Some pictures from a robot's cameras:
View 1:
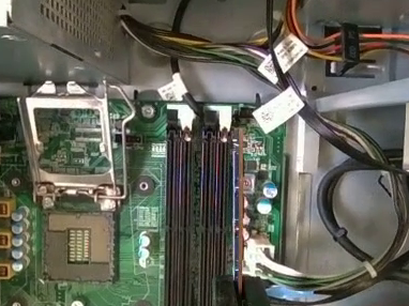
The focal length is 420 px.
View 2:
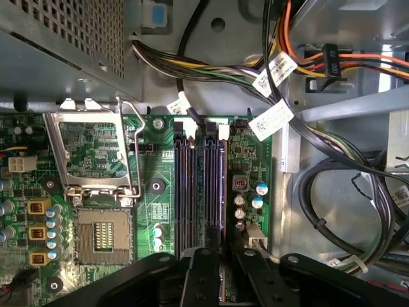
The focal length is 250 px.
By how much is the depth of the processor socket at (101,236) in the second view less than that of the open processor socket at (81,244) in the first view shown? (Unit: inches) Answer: 2.7 inches
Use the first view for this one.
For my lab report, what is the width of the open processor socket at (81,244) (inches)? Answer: around 1.6 inches
